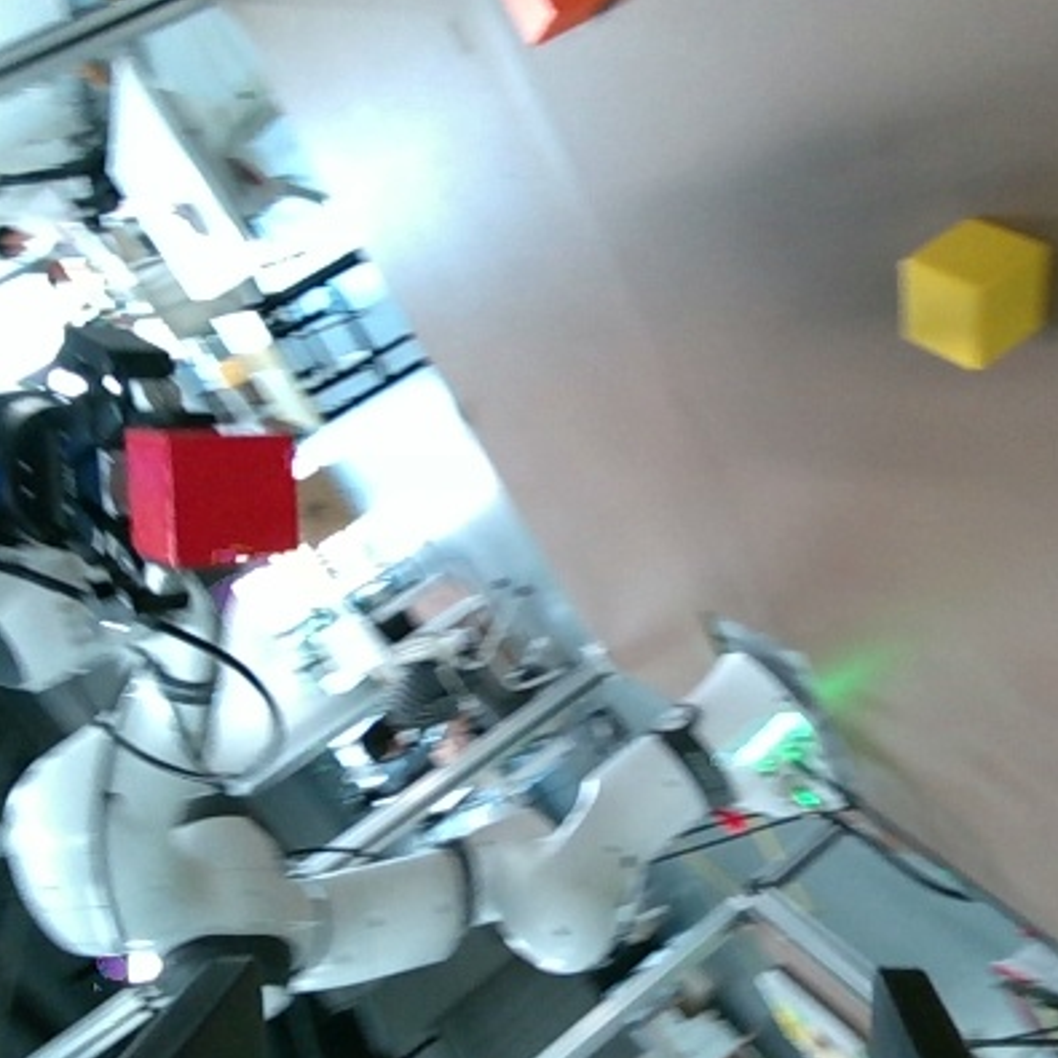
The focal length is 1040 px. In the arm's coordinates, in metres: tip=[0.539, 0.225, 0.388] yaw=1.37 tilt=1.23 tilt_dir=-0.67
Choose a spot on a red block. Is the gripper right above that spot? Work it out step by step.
Red block: pixel (207, 491)
Where the gripper would land: right of the image
Error right in the image: about -0.183 m
Error up in the image: about -0.074 m
Image right, in the arm's axes = (cos(yaw), sin(yaw)) = (cos(1.37), sin(1.37)) = (0.199, 0.980)
Image up, in the arm's axes = (-sin(yaw), cos(yaw)) = (-0.980, 0.199)
Move = error right * image right + error up * image up = -0.183 * (0.199, 0.980) + (-0.074) * (-0.980, 0.199) = (0.036, -0.194) m
Goal = tip + move = (0.539, 0.225) + (0.036, -0.194) = (0.575, 0.031) m
Distance to move = sqrt(0.036^2 + (-0.194)^2) = 0.197 m
Lined up (within 0.02 m)? 0.197 >= 0.02, so no
